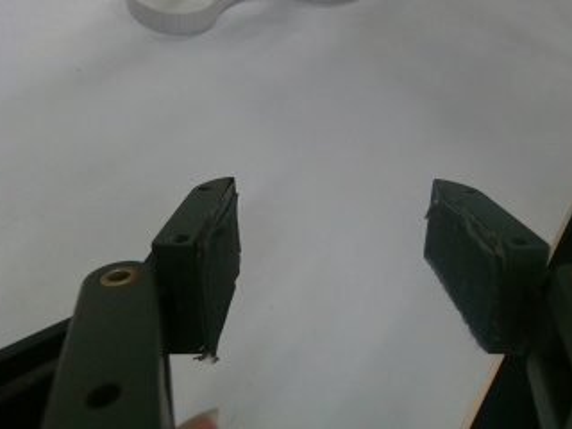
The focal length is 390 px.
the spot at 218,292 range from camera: 9.1 centimetres
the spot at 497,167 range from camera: 25.5 centimetres
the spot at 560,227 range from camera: 24.1 centimetres
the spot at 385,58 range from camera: 28.5 centimetres
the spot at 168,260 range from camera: 8.0 centimetres
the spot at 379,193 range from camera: 22.6 centimetres
